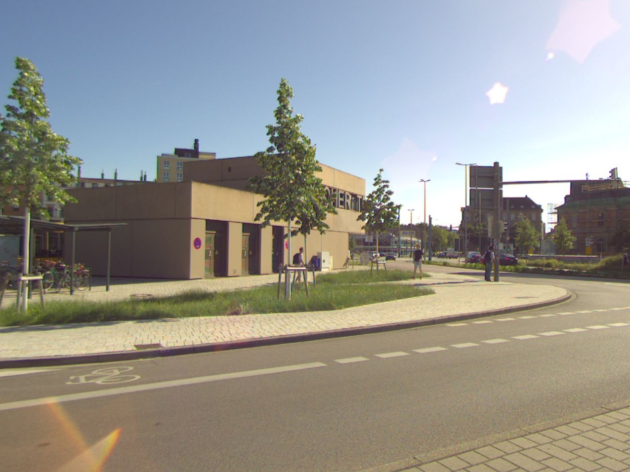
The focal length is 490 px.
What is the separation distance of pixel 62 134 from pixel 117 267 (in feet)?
47.9

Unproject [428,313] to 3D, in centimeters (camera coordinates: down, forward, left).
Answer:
(160, 1030, -243)

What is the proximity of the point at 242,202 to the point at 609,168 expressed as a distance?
21470 mm

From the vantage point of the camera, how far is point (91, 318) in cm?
1074

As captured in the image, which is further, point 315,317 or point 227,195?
point 227,195

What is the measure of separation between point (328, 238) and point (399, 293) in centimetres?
2113

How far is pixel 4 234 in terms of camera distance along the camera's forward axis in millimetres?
24627

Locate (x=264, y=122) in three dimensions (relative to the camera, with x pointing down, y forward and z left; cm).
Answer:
(-310, 1386, 143)

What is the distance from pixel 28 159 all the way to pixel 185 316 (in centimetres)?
517

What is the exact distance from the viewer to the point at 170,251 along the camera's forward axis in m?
24.1

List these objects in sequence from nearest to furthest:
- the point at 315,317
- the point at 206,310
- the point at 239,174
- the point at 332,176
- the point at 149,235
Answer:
1. the point at 315,317
2. the point at 206,310
3. the point at 149,235
4. the point at 239,174
5. the point at 332,176

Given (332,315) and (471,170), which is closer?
(332,315)

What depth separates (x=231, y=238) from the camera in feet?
86.9

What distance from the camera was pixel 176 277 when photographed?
2313 cm

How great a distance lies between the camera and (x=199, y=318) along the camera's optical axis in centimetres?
1025

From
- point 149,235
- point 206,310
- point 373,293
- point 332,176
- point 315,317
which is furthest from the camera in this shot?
point 332,176

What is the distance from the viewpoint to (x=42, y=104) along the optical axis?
1226cm

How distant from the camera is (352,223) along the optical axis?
40779mm

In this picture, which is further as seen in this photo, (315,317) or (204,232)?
(204,232)

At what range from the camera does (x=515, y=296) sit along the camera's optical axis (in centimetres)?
1399

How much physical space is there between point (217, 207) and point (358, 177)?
19341mm

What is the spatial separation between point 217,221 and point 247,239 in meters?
2.86

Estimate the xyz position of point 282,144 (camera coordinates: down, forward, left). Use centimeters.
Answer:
(-239, 1334, 87)
